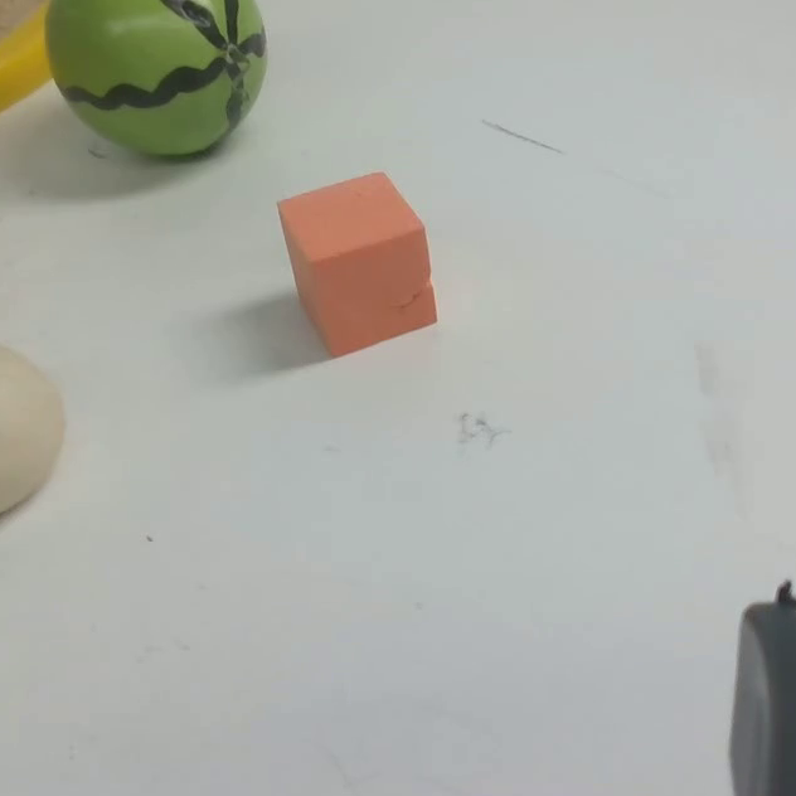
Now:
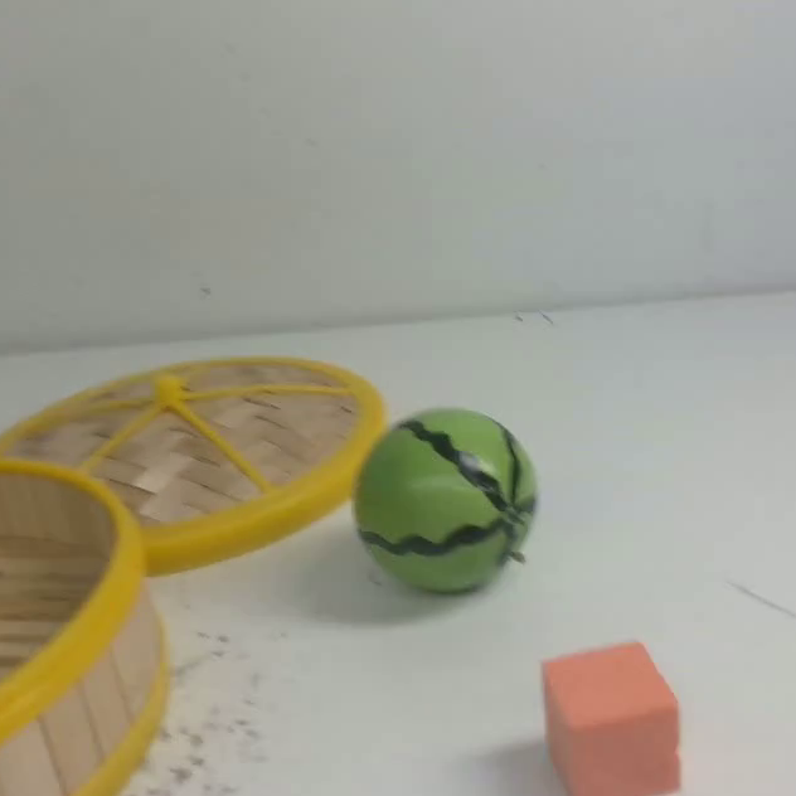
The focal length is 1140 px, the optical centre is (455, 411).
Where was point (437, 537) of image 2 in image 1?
[151, 84]
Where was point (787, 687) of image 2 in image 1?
[538, 213]
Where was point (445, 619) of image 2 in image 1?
[179, 184]
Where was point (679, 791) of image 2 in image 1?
[437, 323]
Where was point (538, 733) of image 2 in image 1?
[287, 284]
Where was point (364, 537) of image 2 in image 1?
[69, 97]
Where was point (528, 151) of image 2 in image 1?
out of view
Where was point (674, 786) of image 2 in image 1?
[431, 318]
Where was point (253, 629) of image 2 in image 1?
out of view
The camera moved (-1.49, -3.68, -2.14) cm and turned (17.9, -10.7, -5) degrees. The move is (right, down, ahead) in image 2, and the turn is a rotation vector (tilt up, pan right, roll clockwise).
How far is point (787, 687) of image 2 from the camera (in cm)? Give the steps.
Same point in image 1: (538, 213)
Lens distortion: small
Corrected for the turn = (538, 213) rotated by (-17.9, 10.7, 5) degrees = (760, 590)
Disparity in y = 590 − 687 = -97 px
Pixels from centre = 590 − 411 = 179 px
Depth = (focal length × move down − pixels from centre × move ahead) / disparity = (1140 × (-3.68) − 179 × (-2.14)) / (-97) = (-4195.2 − (-383.06)) / (-97) = -3812.14 / (-97) = 39.3 cm
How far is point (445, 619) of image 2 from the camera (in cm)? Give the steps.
Same point in image 1: (179, 184)
Lens distortion: small
Corrected for the turn = (179, 184) rotated by (-17.9, 10.7, 5) degrees = (405, 532)
Disparity in y = 532 − 619 = -87 px
Pixels from centre = 532 − 411 = 121 px
Depth = (focal length × move down − pixels from centre × move ahead) / disparity = (1140 × (-3.68) − 121 × (-2.14)) / (-87) = (-4195.2 − (-258.94)) / (-87) = -3936.26 / (-87) = 45.2 cm
